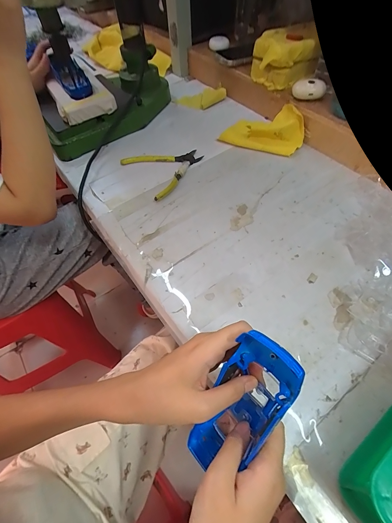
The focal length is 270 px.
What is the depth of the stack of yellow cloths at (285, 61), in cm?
55.8
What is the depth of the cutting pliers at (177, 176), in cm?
51.2
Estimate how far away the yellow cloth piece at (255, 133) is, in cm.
54.6
